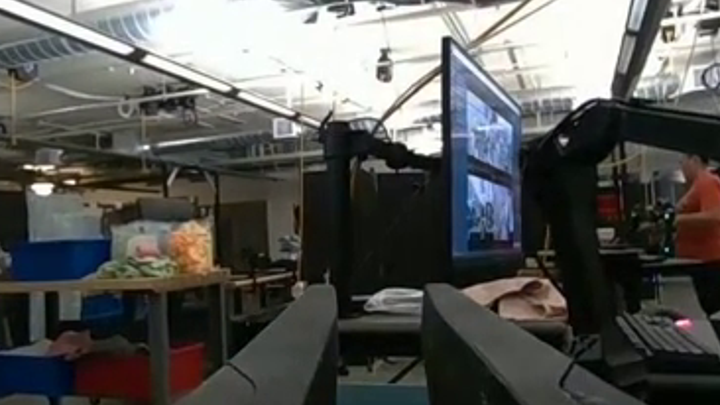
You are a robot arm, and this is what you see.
Comparing how far the spot at <256, 366> and the spot at <213, 317> are from the camera, the farther is the spot at <213, 317>.
Relative to the camera, the spot at <111, 95> sits at a depth of 5.82m.
Measured from the camera, the spot at <128, 315> is 3.63m away.
The camera depth at the spot at <207, 111> is 6.01m.
The camera depth at the spot at <404, 229> is 1.48m.
Along the camera's viewing axis, the spot at <50, 50> is 4.82m out.
